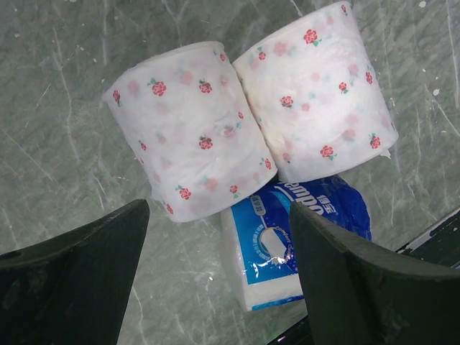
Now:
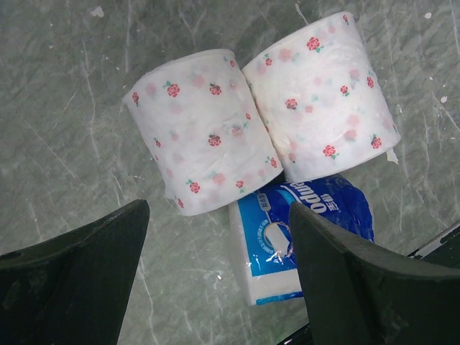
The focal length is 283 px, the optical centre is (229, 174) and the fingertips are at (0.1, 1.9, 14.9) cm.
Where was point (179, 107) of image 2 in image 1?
[166, 107]
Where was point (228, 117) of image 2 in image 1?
[220, 117]
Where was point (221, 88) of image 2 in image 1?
[212, 85]
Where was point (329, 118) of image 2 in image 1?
[327, 117]
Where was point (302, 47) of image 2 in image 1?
[299, 40]
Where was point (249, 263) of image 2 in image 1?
[245, 270]
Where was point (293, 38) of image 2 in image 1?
[289, 30]
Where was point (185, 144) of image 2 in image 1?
[173, 147]
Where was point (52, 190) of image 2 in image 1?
[27, 195]
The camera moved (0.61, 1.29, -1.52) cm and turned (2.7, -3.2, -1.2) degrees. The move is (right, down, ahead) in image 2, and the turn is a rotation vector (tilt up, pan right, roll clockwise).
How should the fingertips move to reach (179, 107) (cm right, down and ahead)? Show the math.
Match in image 1: (166, 107)
Lens distortion: small
Corrected for the turn = (166, 107) rotated by (-2.7, 3.2, 1.2) degrees = (184, 120)
Shift in y = 120 - 107 = 13 px
Pixels from centre = 120 - 174 = -54 px
Depth = (focal length * move down - pixels from centre * move ahead) / shift = (283 * 1.29 - (-54) * (-1.52)) / 13 = (365.07 - 82.08) / 13 = 282.99 / 13 = 21.8 cm
Right of the camera = (x - centre x) * depth / focal length = (179 - 229) * 21.8 / 283 = -3.9 cm
Down from the camera = (y - centre y) * depth / focal length = (107 - 174) * 21.8 / 283 = -5.2 cm
Offset = (right, down, depth) - fingertips = (-3.9, -5.2, 21.8) - (0.1, 1.9, 14.9) = (-4.0, -7.1, 6.9) cm
Between the fingers? no
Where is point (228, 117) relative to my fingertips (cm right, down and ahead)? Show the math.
Match in image 1: (220, 117)
Lens distortion: small
Corrected for the turn = (220, 117) rotated by (-2.7, 3.2, 1.2) degrees = (237, 131)
Shift in y = 131 - 117 = 14 px
Pixels from centre = 131 - 174 = -43 px
Depth = (focal length * move down - pixels from centre * move ahead) / shift = (283 * 1.29 - (-43) * (-1.52)) / 14 = (365.07 - 65.36) / 14 = 299.71 / 14 = 21.4 cm
Right of the camera = (x - centre x) * depth / focal length = (228 - 229) * 21.4 / 283 = -0.1 cm
Down from the camera = (y - centre y) * depth / focal length = (117 - 174) * 21.4 / 283 = -4.3 cm
Offset = (right, down, depth) - fingertips = (-0.1, -4.3, 21.4) - (0.1, 1.9, 14.9) = (-0.2, -6.2, 6.5) cm
Between the fingers? no
